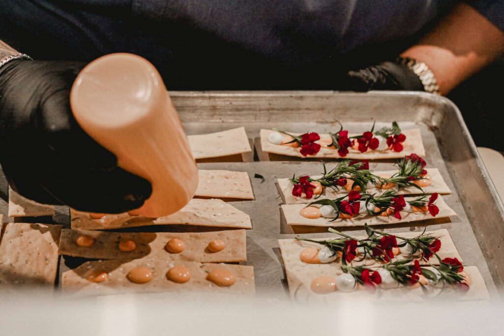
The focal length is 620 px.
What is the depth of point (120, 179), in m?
0.44
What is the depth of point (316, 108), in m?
0.70
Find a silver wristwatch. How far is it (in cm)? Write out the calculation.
Location: (421, 74)
Endpoints: (399, 57), (439, 93)
Apparent span = √((439 - 399)² + (93 - 57)²) = 54 px
Actual span ≈ 6.2 cm
Distance from the camera = focal length · actual span / apparent span = 620 · 6.2 / 54 = 71.2 cm
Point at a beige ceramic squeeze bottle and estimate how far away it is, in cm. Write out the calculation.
Location: (138, 127)
Endpoints: (96, 61), (185, 204)
Apparent span = √((185 - 96)² + (204 - 61)²) = 168 px
Actual span ≈ 10.8 cm
Distance from the camera = focal length · actual span / apparent span = 620 · 10.8 / 168 = 39.9 cm
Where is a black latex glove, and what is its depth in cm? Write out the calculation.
Location: (384, 78)
Endpoints: (344, 80), (419, 78)
Apparent span = √((419 - 344)² + (80 - 78)²) = 75 px
Actual span ≈ 8.5 cm
Distance from the camera = focal length · actual span / apparent span = 620 · 8.5 / 75 = 70.3 cm
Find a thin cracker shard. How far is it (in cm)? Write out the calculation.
Location: (158, 277)
Endpoints: (63, 277), (253, 279)
Apparent span = √((253 - 63)² + (279 - 277)²) = 190 px
Actual span ≈ 16.3 cm
Distance from the camera = focal length · actual span / apparent span = 620 · 16.3 / 190 = 53.2 cm
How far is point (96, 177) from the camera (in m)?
0.45
